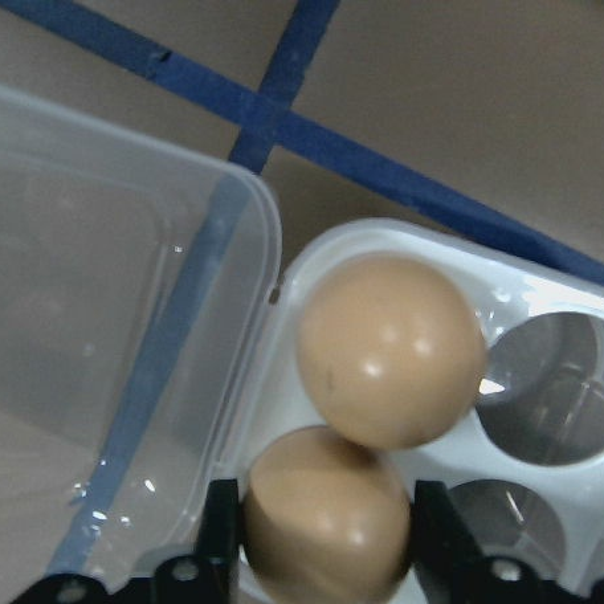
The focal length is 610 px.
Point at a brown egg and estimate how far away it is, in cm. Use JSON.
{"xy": [325, 506], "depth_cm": 13.0}
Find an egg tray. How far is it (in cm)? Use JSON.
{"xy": [551, 500], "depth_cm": 15.5}
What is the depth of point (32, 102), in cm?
16.9
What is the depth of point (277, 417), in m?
0.146
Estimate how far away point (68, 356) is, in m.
0.183
